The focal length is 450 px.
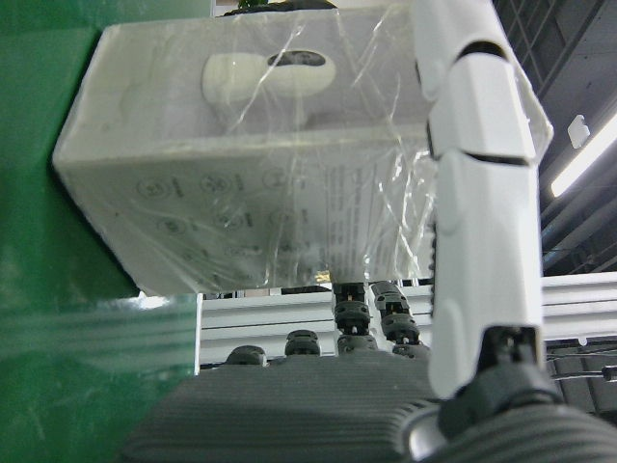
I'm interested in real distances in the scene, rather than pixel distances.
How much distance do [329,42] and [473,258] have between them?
95mm

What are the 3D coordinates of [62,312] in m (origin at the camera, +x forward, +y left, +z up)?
(0.123, 0.068, -0.021)

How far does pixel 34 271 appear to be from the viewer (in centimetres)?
11.1

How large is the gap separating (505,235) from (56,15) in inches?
5.28

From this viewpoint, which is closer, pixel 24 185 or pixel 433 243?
pixel 433 243

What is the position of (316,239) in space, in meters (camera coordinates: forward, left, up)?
(0.145, -0.002, -0.002)

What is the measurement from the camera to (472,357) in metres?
0.070

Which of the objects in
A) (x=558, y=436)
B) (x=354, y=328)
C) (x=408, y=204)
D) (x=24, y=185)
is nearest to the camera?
(x=558, y=436)

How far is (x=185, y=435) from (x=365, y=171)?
0.076 meters

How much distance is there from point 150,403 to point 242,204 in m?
0.117

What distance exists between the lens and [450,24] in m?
0.086

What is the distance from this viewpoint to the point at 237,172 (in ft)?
0.381

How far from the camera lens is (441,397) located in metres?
0.077

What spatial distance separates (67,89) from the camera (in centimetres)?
12.5

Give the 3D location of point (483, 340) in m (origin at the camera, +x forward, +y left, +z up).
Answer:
(0.070, -0.027, -0.017)

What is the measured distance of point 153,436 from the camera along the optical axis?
7.9 centimetres

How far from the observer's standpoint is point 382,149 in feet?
0.371

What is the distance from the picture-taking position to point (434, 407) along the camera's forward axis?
82mm

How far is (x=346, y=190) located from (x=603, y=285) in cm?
45.0

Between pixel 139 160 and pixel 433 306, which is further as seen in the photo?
pixel 139 160

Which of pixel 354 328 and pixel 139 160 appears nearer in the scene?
pixel 139 160

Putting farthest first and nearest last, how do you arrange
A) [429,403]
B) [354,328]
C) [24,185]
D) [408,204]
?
[354,328] → [408,204] → [24,185] → [429,403]
